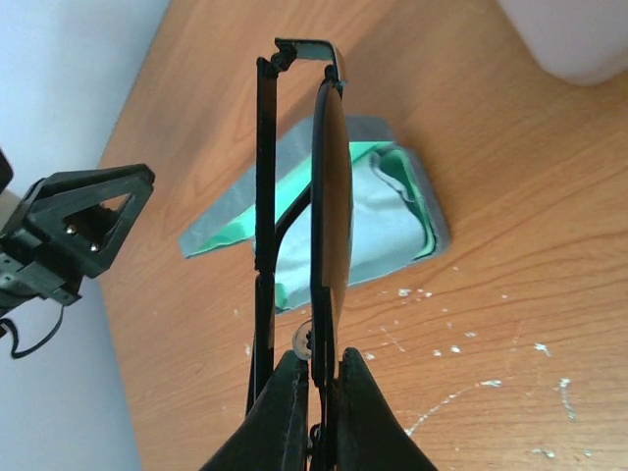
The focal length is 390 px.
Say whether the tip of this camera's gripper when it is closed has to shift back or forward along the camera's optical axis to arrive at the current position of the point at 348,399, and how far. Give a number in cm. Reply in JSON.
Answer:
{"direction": "back", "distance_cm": 2.6}

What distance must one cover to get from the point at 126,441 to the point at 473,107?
0.784 metres

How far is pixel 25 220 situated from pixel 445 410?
0.299m

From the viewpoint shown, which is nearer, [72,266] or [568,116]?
[568,116]

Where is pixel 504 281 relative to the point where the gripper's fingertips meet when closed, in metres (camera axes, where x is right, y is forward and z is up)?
(0.096, 0.100, 0.008)

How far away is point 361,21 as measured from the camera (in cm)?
24.5

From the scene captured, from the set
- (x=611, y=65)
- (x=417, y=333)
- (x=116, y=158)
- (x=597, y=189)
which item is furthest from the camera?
(x=116, y=158)

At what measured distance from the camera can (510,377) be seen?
0.197m

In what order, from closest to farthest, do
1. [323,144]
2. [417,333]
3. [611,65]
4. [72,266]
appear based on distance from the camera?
[323,144] < [611,65] < [417,333] < [72,266]

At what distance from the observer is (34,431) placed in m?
0.621

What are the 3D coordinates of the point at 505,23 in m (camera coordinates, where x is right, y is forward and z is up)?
(0.094, 0.185, 0.102)

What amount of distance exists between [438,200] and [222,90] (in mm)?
245

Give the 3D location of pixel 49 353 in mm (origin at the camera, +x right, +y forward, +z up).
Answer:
(-470, 675, -213)

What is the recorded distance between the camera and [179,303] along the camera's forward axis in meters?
0.471

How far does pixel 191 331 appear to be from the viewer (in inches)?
17.83

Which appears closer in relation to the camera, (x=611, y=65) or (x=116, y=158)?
(x=611, y=65)

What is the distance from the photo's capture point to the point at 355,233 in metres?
0.243

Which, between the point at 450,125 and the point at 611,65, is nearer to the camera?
the point at 611,65

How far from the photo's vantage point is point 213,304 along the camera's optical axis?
41.1 cm

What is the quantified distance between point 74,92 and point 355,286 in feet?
1.663

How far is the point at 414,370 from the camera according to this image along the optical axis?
0.238m

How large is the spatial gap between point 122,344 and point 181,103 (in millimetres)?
440

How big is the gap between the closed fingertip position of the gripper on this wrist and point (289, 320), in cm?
22.9

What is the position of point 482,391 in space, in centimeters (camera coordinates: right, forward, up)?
(9.2, 20.9, -8.6)

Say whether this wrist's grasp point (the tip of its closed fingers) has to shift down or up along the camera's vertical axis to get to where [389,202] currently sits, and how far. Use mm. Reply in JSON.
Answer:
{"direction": "up", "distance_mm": 50}

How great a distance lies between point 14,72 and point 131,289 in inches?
12.76

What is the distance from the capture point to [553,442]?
0.606ft
